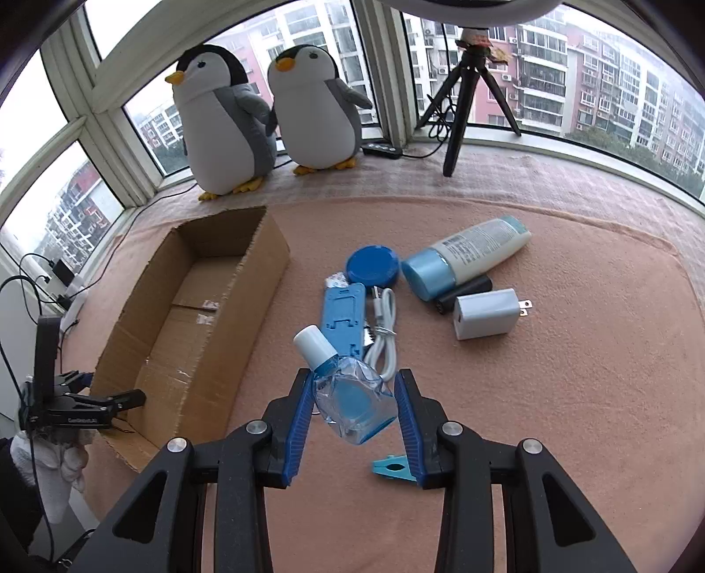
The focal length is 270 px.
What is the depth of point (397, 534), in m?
0.134
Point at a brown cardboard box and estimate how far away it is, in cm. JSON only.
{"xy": [187, 327], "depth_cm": 26.8}
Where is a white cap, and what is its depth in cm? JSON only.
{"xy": [312, 345], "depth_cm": 11.9}
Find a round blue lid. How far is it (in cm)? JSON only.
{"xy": [373, 265], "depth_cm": 24.5}
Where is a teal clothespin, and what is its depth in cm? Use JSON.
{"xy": [395, 466], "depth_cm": 15.7}
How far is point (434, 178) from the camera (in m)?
0.330
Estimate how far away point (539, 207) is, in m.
0.262
